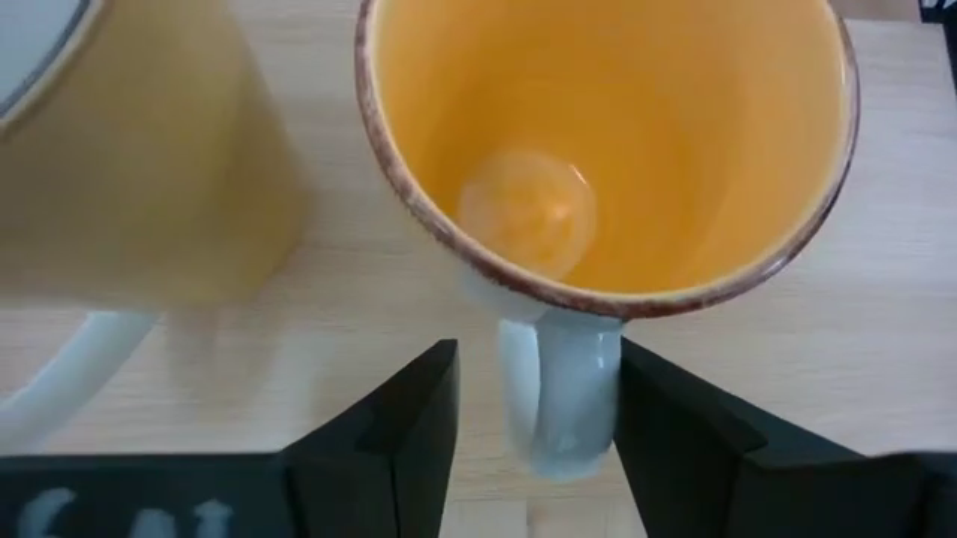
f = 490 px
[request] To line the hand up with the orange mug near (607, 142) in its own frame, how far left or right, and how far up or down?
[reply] right 2.0 centimetres, up 4.5 centimetres
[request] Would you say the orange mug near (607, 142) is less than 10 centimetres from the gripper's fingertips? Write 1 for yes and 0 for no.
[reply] 1
